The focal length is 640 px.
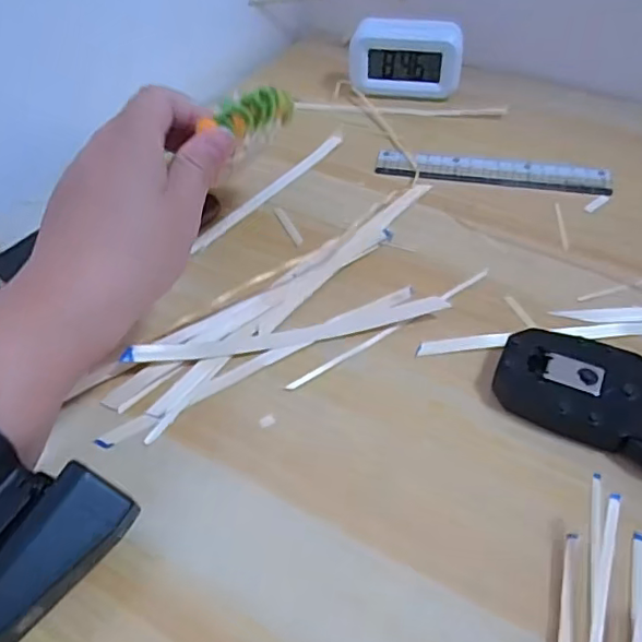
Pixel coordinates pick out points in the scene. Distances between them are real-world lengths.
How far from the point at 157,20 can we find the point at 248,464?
15.99 inches

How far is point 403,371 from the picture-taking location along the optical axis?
33.0 centimetres

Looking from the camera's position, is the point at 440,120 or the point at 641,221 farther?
the point at 440,120

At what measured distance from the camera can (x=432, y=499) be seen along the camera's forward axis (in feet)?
0.91

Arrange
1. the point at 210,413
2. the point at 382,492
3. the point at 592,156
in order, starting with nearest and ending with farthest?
the point at 382,492 → the point at 210,413 → the point at 592,156

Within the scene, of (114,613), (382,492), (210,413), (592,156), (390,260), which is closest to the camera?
(114,613)

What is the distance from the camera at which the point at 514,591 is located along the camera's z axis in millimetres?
250

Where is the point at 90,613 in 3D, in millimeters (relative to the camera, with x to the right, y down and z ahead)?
(-91, 115, 252)

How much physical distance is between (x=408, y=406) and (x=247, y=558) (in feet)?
0.35

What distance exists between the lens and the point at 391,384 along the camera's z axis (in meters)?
0.32

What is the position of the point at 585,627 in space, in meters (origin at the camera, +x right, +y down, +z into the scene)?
(0.098, 0.114, 0.237)

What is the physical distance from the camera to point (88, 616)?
251 millimetres

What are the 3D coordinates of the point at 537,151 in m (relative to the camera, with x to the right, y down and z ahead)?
(0.156, -0.122, 0.458)

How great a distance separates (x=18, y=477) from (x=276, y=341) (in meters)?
0.14

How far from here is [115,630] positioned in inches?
9.74

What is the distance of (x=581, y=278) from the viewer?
37.0 cm

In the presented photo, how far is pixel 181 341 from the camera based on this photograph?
34.1cm

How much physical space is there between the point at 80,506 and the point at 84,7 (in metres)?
0.42

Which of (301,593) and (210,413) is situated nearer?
(301,593)

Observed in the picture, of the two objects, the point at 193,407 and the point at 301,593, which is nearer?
the point at 301,593

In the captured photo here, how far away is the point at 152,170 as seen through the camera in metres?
0.28

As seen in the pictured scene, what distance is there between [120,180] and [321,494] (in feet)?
0.53

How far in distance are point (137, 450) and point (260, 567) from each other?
0.09 metres
